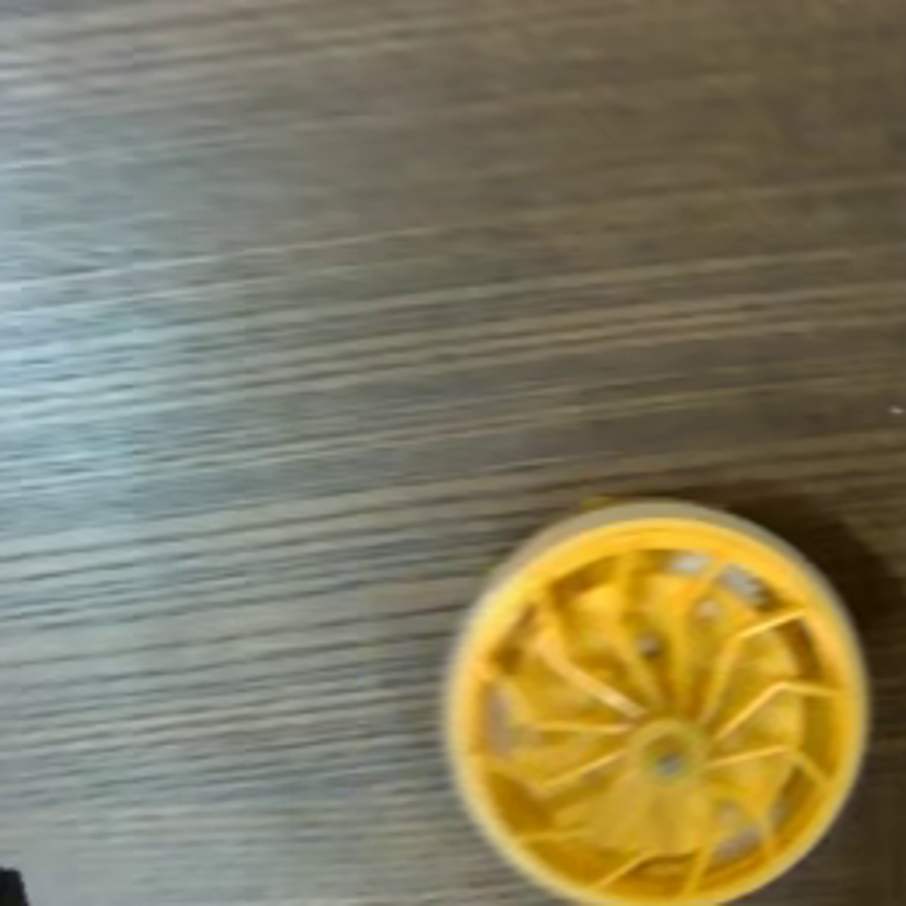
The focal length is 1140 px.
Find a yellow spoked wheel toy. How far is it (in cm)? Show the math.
Pixel: (655, 697)
Endpoints: (446, 708), (865, 708)
Apparent size = 865 - 446 = 419 px
Actual size ~ 5.1 cm
Distance = focal length * actual size / apparent size = 1140 * 5.1 / 419 = 13.9 cm
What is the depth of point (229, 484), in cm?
15.8
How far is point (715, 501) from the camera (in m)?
0.158
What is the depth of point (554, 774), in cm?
14.0
